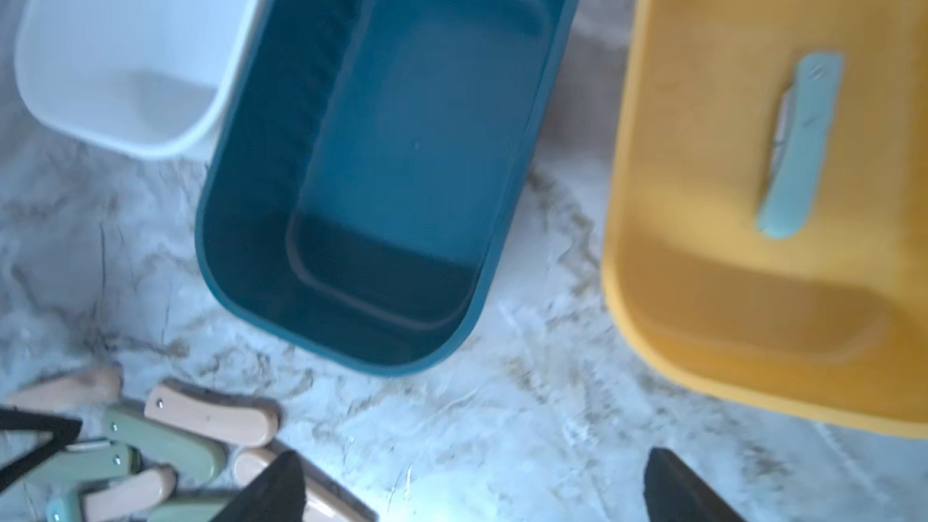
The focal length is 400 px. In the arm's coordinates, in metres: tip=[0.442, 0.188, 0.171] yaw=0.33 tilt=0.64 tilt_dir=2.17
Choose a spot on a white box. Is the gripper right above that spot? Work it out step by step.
White box: pixel (103, 46)
Where the gripper would land: (527, 373)
Gap right in the image ≈ -0.296 m
Gap up in the image ≈ 0.208 m
Image right, in the arm's axes = (cos(yaw), sin(yaw)) = (cos(0.33), sin(0.33)) = (0.946, 0.324)
Image up, in the arm's axes = (-sin(yaw), cos(yaw)) = (-0.324, 0.946)
Move = gap right × image right + gap up × image up = -0.296 × (0.946, 0.324) + 0.208 × (-0.324, 0.946) = (-0.347, 0.101) m
New position = tip + move = (0.442, 0.188) + (-0.347, 0.101) = (0.095, 0.289) m
Length of the move = √((-0.347)² + 0.101²) = 0.361 m
Lined up (within 0.02 m)? 0.361 ≥ 0.02, so no
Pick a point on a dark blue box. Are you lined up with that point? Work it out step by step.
Dark blue box: pixel (251, 199)
Where the gripper would land: (527, 373)
Gap right in the image ≈ -0.156 m
Gap up in the image ≈ 0.095 m
Image right, in the arm's axes = (cos(yaw), sin(yaw)) = (cos(0.33), sin(0.33)) = (0.946, 0.324)
Image up, in the arm's axes = (-sin(yaw), cos(yaw)) = (-0.324, 0.946)
Move = gap right × image right + gap up × image up = -0.156 × (0.946, 0.324) + 0.095 × (-0.324, 0.946) = (-0.178, 0.039) m
New position = tip + move = (0.442, 0.188) + (-0.178, 0.039) = (0.264, 0.227) m
Length of the move = √((-0.178)² + 0.039²) = 0.182 m
Lined up (within 0.02 m)? 0.182 ≥ 0.02, so no
